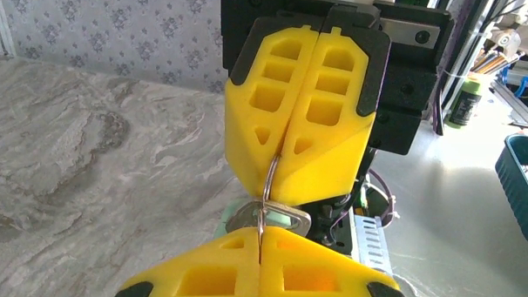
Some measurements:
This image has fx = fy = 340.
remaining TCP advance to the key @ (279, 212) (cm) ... 1.0
